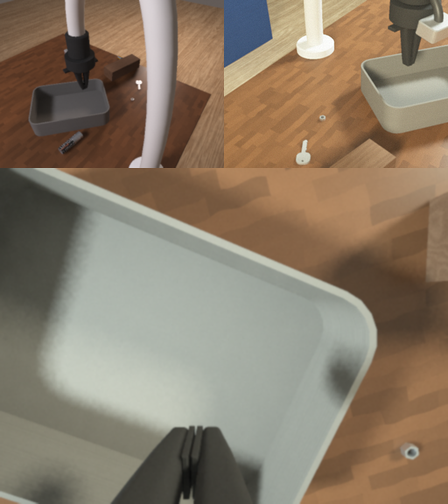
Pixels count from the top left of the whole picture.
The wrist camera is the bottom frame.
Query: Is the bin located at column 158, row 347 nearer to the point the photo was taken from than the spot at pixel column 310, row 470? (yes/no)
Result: no
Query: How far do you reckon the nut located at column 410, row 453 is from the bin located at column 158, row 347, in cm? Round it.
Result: 20 cm
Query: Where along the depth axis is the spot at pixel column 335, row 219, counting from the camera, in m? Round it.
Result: 0.16 m
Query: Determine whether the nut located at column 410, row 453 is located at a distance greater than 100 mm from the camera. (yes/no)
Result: yes
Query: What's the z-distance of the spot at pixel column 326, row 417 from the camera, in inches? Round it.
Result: 5 in
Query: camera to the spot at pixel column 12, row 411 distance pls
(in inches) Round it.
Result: 7 in
